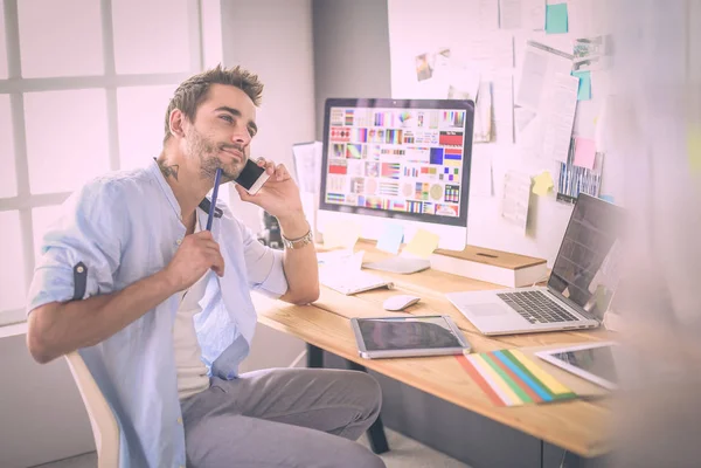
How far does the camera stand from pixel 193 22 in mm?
2859

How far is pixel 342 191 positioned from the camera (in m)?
2.42

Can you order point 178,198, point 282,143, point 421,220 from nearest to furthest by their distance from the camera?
point 178,198
point 421,220
point 282,143

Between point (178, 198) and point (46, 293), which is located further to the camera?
point (178, 198)

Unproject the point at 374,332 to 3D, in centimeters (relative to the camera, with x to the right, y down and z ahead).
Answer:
(5, 23, 176)

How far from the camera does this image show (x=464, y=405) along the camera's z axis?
1432 millimetres

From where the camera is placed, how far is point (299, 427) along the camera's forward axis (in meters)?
1.65

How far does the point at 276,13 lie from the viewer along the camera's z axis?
2.92 m

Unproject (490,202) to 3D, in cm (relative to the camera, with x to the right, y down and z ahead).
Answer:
(45, -10, 245)

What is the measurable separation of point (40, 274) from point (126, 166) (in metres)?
1.34

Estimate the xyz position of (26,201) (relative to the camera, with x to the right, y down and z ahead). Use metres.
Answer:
(-1.08, -0.11, 2.56)

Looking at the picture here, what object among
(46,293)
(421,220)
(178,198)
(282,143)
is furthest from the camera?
(282,143)

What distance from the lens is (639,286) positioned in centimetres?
59

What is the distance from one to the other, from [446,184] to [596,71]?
0.51m

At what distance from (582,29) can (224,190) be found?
4.71 feet

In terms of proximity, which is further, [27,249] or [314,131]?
[314,131]

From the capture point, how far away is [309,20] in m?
3.04

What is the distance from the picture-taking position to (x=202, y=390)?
178cm

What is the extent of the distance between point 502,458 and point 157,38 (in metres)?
1.90

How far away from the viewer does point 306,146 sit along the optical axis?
263 centimetres

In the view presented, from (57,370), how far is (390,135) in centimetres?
134

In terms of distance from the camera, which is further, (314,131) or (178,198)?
(314,131)

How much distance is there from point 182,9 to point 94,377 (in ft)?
5.51
